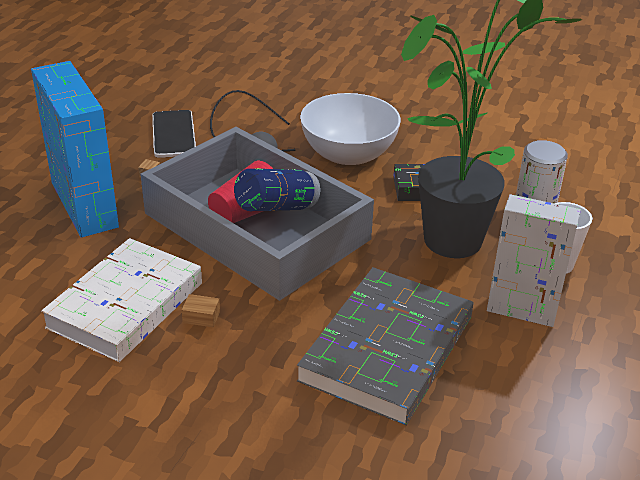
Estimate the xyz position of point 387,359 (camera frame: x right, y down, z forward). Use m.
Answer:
(0.086, 0.152, 1.192)

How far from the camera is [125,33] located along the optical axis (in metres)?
2.00

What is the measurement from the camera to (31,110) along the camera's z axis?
1729 mm

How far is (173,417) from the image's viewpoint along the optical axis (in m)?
1.15

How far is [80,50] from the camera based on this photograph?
1.93m

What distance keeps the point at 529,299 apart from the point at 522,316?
0.108 ft

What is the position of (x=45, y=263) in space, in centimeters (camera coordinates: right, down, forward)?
(-40.4, 3.5, 137.7)

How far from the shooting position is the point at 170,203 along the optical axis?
4.634ft

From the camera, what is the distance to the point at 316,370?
1174 millimetres

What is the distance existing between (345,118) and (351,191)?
0.981 ft

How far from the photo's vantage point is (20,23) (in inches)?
79.69

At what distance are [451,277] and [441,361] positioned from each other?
7.56 inches

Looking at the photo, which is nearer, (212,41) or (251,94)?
(251,94)

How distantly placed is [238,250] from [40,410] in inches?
13.90

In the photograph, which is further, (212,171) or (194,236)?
(212,171)

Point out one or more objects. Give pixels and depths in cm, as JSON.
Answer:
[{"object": "box", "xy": [76, 147], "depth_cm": 133.7}]

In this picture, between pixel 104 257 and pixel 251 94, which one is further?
pixel 251 94

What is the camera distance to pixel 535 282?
125.6 cm
